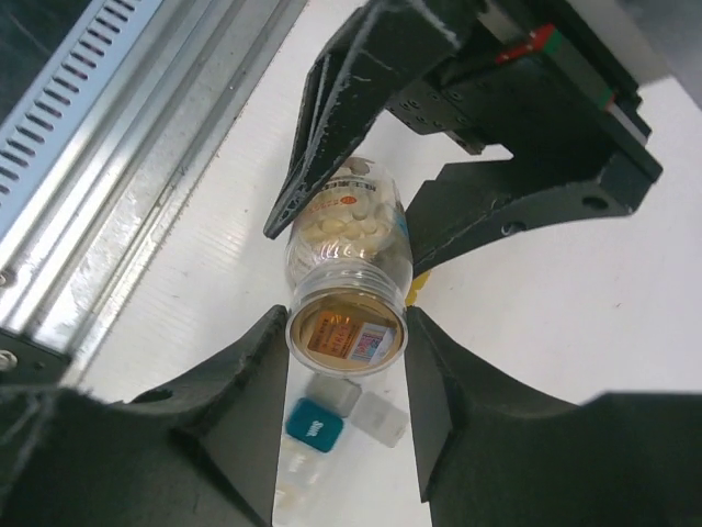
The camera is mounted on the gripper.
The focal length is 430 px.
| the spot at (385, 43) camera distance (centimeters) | 11.3 |
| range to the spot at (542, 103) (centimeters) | 12.6 |
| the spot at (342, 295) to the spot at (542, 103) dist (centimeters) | 8.3 |
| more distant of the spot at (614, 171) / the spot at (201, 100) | spot at (201, 100) |
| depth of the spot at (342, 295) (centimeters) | 13.2 |
